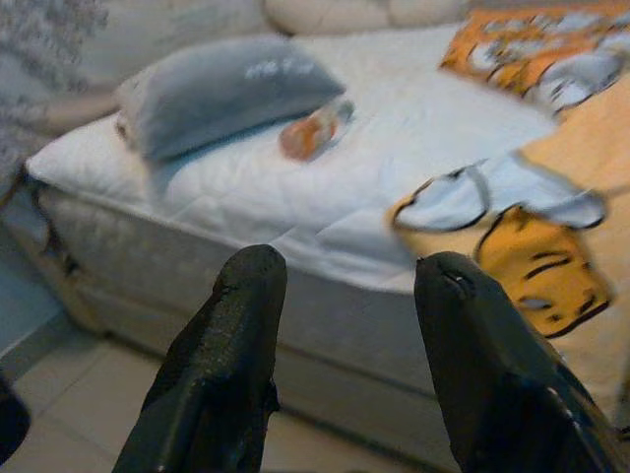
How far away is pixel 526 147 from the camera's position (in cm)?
51.3

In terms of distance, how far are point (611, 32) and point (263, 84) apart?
77.9 cm

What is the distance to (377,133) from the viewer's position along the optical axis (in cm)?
66.5

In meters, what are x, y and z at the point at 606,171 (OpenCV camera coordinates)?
(0.296, -0.068, 0.411)

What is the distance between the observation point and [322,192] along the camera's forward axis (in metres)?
0.56

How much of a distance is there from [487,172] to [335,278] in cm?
23.5

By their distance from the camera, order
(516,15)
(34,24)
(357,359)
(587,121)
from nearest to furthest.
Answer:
(587,121) < (357,359) < (34,24) < (516,15)

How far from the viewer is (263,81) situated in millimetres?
705

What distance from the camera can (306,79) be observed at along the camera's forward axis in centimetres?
72.9

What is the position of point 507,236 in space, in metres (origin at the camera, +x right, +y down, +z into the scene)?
(0.201, -0.002, 0.430)

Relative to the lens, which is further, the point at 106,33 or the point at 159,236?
the point at 106,33

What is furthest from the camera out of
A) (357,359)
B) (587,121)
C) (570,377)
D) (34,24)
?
(34,24)

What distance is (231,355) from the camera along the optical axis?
6.1cm

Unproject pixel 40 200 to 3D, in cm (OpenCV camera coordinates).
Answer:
(-62.5, -8.4, 88.8)

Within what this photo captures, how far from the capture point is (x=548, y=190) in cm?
43.3

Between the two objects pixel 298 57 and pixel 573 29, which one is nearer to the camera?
pixel 298 57

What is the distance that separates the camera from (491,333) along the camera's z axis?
66mm

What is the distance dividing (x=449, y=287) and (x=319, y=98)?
724 mm

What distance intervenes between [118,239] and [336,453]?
620mm

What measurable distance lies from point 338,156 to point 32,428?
3.154 ft

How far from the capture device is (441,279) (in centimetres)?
8.4

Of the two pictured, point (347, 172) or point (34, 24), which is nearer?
point (347, 172)

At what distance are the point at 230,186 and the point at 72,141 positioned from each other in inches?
19.72
